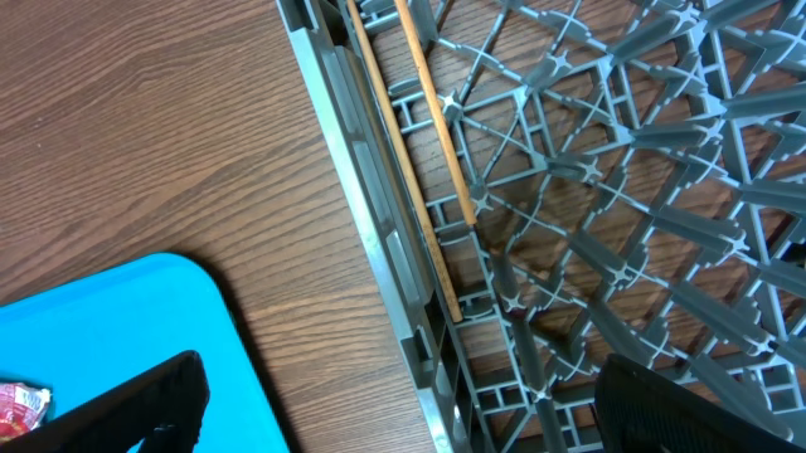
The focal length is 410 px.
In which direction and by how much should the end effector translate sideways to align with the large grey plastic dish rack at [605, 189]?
Close to 13.3 centimeters to the right.

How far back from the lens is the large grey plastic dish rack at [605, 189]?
Roughly 26.6 centimeters.

